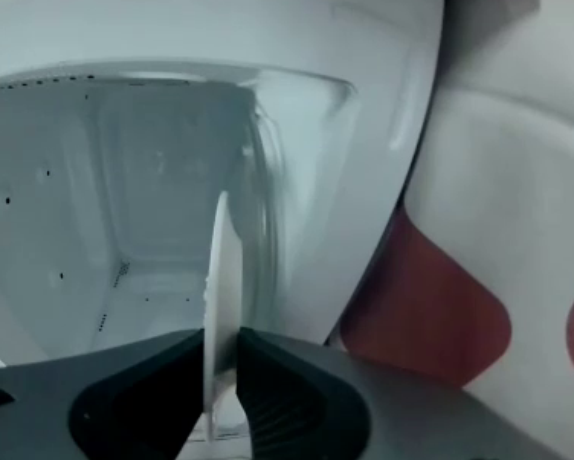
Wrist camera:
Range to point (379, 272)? 10.5 cm.
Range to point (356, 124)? 6.6 cm.
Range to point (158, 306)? 30.9 cm.
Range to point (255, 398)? 8.8 cm.
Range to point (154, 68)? 4.8 cm.
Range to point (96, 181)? 24.6 cm.
